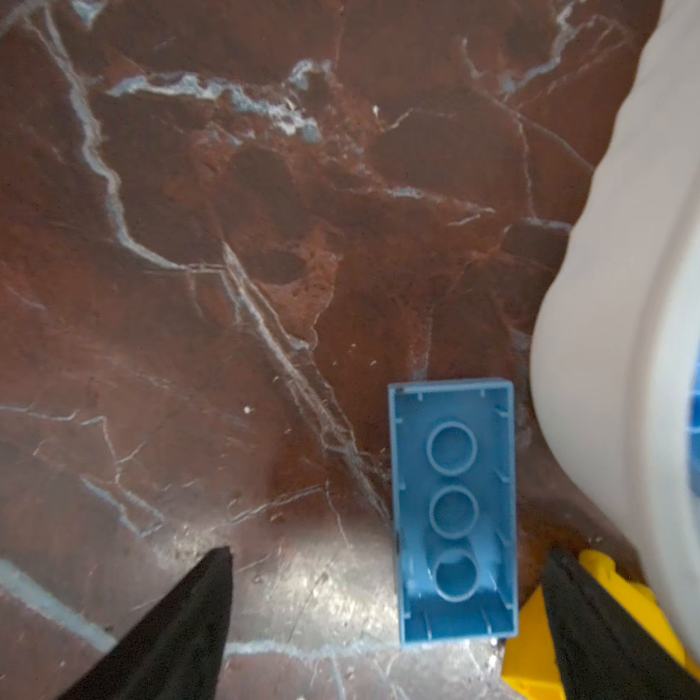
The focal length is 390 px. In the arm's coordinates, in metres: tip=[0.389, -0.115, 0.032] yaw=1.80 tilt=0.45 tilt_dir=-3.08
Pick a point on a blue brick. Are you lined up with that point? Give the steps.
Blue brick: pixel (455, 515)
Spot straight below the gripper: (380, 531)
Error right in the picture ≈ 0.020 m
Error up in the picture ≈ 0.009 m
Picture right, in the arm's axes = (cos(yaw), sin(yaw)) = (cos(1.80), sin(1.80)) = (-0.227, 0.974)
Picture up, in the arm's axes = (-sin(yaw), cos(yaw)) = (-0.974, -0.227)
Move = error right × picture right + error up × picture up = 0.020 × (-0.227, 0.974) + 0.009 × (-0.974, -0.227) = (-0.013, 0.017) m
New position = tip + move = (0.389, -0.115) + (-0.013, 0.017) = (0.376, -0.098) m
Distance to move = √((-0.013)² + 0.017²) = 0.021 m
Lined up (within 0.02 m)? 0.021 ≥ 0.02, so no
